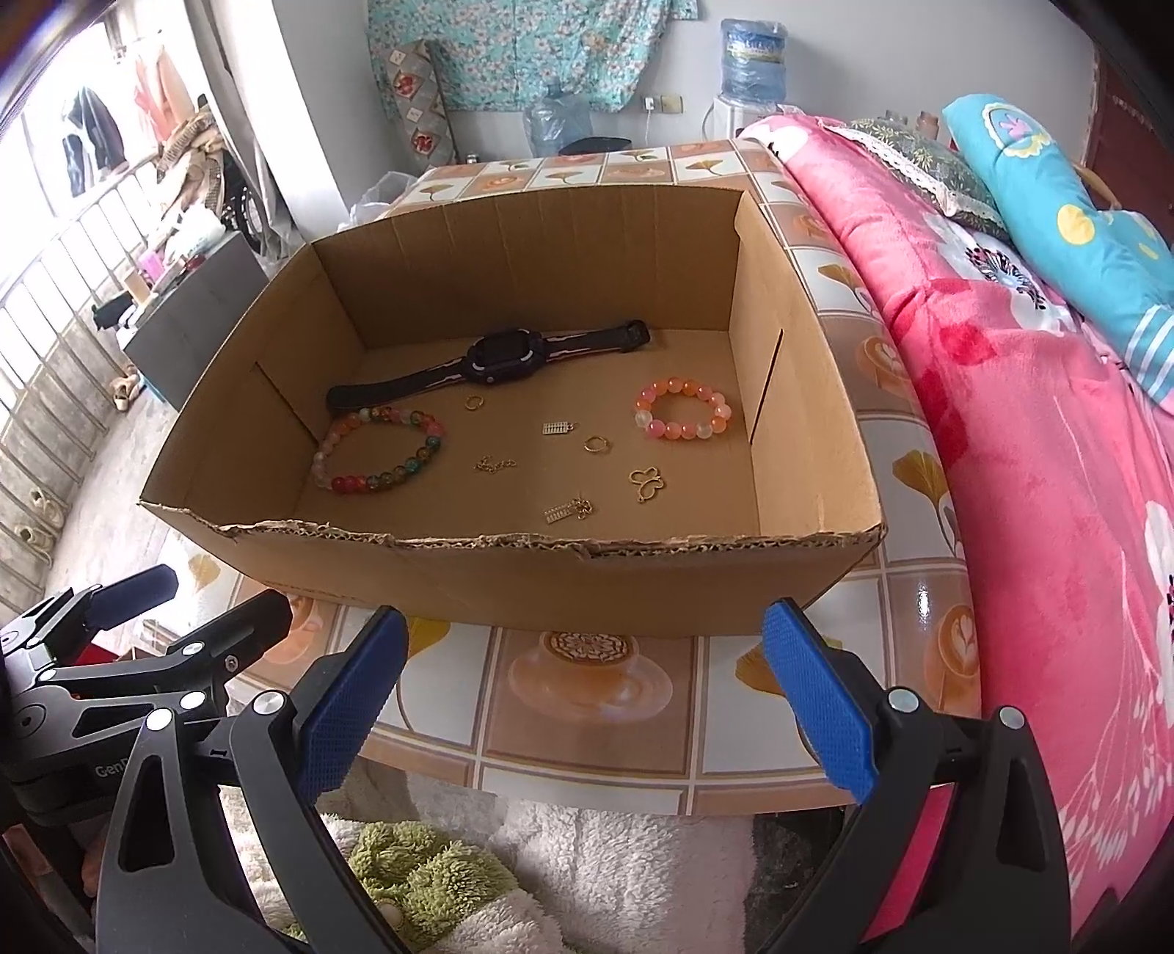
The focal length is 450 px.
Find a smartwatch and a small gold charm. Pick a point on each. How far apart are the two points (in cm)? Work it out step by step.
Smartwatch: at (507, 356), depth ≈ 29.2 cm
Small gold charm: at (580, 508), depth ≈ 24.2 cm
Difference across the image ≈ 11.0 cm
Depth difference = 29.2 - 24.2 = 5.0 cm
Total distance = √(difference across the image² + depth difference²) = √(11.0² + 5.0²) = 12.1 cm
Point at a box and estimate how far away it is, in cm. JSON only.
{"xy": [764, 511], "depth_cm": 21.6}
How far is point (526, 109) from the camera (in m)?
1.392
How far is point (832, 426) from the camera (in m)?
0.129
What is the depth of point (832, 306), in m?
0.292
